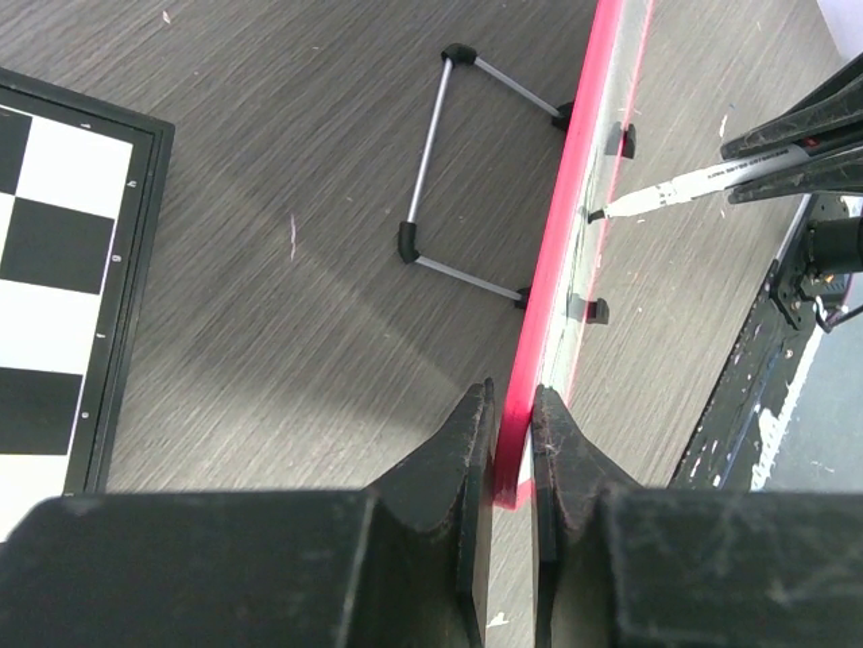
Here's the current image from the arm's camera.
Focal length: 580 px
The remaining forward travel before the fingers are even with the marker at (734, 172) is 9.8 centimetres.
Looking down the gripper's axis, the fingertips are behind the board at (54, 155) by 13.5 centimetres.
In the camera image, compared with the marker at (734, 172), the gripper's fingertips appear lower.
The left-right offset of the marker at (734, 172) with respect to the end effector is 8.2 centimetres to the right.
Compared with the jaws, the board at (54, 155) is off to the left.
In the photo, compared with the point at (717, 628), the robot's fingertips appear higher.
